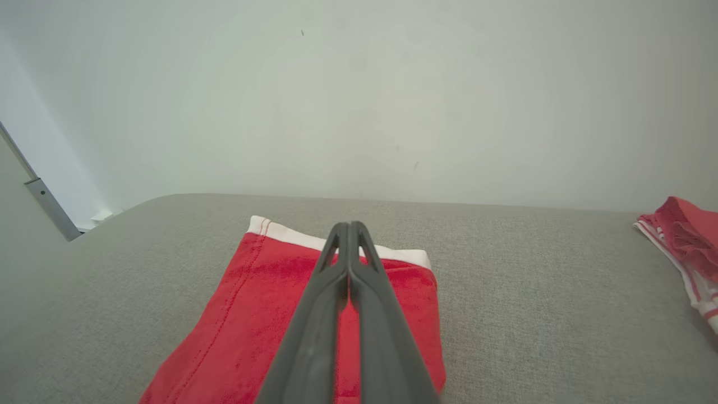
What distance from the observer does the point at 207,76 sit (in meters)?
0.57

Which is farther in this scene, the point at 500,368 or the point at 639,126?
the point at 639,126

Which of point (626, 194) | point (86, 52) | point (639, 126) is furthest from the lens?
point (86, 52)

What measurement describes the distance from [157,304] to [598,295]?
0.40m

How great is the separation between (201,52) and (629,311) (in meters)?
0.76

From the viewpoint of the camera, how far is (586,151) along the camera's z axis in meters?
0.41

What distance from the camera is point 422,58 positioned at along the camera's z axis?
426mm

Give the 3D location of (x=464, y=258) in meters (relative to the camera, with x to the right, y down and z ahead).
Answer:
(0.103, 0.034, 0.266)

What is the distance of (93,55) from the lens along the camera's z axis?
65.7cm

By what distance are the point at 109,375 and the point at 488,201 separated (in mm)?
554

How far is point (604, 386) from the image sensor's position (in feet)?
0.51

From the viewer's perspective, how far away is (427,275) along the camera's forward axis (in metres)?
0.19

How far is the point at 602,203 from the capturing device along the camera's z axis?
1.443 ft

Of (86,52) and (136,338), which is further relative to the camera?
(86,52)

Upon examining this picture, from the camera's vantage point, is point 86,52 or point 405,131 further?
point 86,52

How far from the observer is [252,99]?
56.3cm

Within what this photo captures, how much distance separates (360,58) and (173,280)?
1.403ft

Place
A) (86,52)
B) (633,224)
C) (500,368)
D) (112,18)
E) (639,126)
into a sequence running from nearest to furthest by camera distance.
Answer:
(500,368) < (633,224) < (639,126) < (112,18) < (86,52)

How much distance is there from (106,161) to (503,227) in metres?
1.14

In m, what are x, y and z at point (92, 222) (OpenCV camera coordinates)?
(-1.071, -0.008, 1.066)

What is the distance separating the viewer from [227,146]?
648 mm

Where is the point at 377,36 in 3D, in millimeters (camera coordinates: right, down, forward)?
(30, -299, 430)

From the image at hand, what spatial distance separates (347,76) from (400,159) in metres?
0.17
